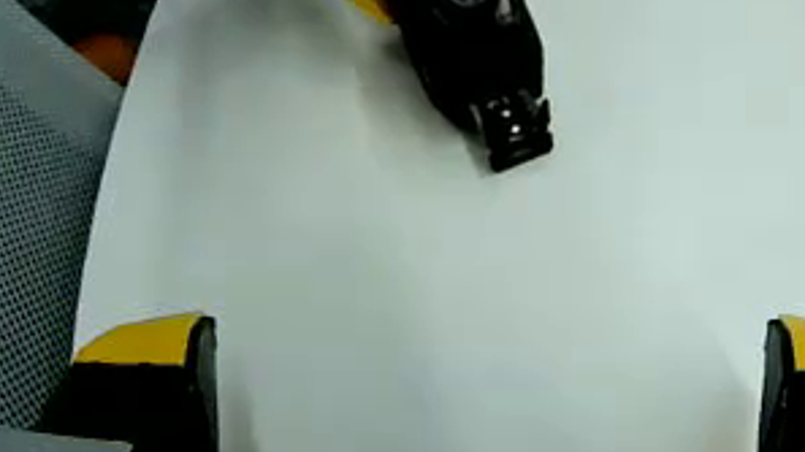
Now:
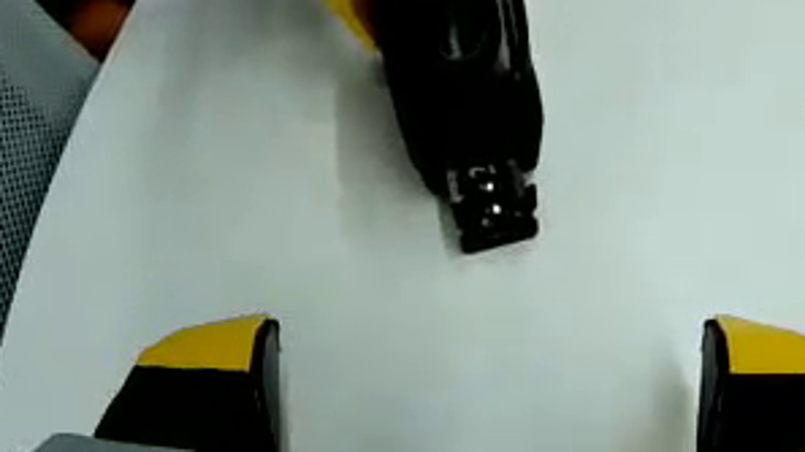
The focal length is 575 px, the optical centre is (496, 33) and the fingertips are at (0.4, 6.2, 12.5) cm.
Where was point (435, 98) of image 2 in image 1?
[451, 49]
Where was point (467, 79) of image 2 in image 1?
[476, 28]
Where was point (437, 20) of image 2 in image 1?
out of view
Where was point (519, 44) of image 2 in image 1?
out of view
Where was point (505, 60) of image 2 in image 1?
[506, 8]
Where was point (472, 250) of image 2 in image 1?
[501, 168]
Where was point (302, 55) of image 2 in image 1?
[313, 49]
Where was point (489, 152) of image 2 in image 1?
[501, 88]
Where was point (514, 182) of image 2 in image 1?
[527, 106]
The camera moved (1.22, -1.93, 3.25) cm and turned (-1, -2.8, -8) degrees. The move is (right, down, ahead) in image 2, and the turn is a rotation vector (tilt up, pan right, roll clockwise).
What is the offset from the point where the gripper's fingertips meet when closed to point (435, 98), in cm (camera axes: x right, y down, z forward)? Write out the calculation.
In image 1: (451, 49)
Lens distortion: small
With the camera's turn undone = (451, 49) rotated by (1, 2.8, 8) degrees = (478, 35)
Parallax in y = 35 - 98 = -63 px
Pixels from centre = 35 - 33 = 2 px
Depth = (focal length · move down - pixels from centre · move ahead) / parallax = (575 · (-1.93) - 2 · 3.25) / (-63) = (-1109.75 - 6.5) / (-63) = -1116.25 / (-63) = 17.7 cm
Right of the camera = (x - centre x) · depth / focal length = (435 - 496) · 17.7 / 575 = -1.9 cm
Down from the camera = (y - centre y) · depth / focal length = (98 - 33) · 17.7 / 575 = 2.0 cm
Offset = (right, down, depth) - fingertips = (-1.9, 2.0, 17.7) - (0.4, 6.2, 12.5) = (-2.3, -4.2, 5.2) cm
Between the fingers? no
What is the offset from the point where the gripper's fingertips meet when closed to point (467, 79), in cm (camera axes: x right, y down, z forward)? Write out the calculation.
In image 1: (476, 28)
Lens distortion: small
With the camera's turn undone = (476, 28) rotated by (1, 2.8, 8) degrees = (506, 17)
Parallax in y = 17 - 79 = -62 px
Pixels from centre = 17 - 33 = -16 px
Depth = (focal length · move down - pixels from centre · move ahead) / parallax = (575 · (-1.93) - (-16) · 3.25) / (-62) = (-1109.75 - (-52)) / (-62) = -1057.75 / (-62) = 17.1 cm
Right of the camera = (x - centre x) · depth / focal length = (467 - 496) · 17.1 / 575 = -0.9 cm
Down from the camera = (y - centre y) · depth / focal length = (79 - 33) · 17.1 / 575 = 1.4 cm
Offset = (right, down, depth) - fingertips = (-0.9, 1.4, 17.1) - (0.4, 6.2, 12.5) = (-1.3, -4.8, 4.6) cm
Between the fingers? no
